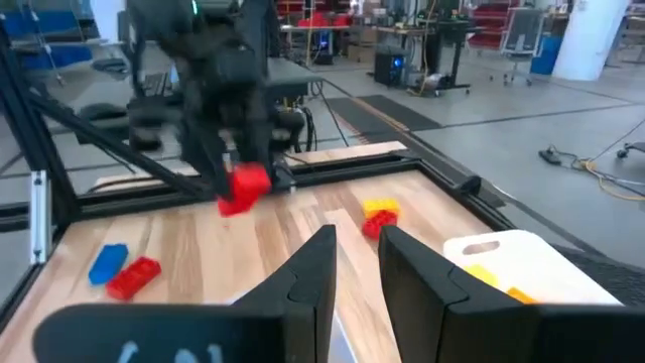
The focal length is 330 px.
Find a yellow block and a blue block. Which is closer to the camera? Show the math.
Yellow block: pixel (375, 206), depth ≈ 60.6 cm
Blue block: pixel (113, 256), depth ≈ 48.3 cm
Comparison: 48.3 < 60.6
Closer to the camera: blue block
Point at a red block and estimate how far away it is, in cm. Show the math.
Position in the image: (139, 272)
Opposite edges: (124, 269), (141, 288)
Apparent size = √((141 − 124)² + (288 − 269)²) = 25 px
Physical size ≈ 3.7 cm
Depth = focal length × physical size / apparent size = 330 × 3.7 / 25 = 48.8 cm
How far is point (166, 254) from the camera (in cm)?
51.7
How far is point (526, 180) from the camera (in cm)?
250.9
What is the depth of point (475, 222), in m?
0.598
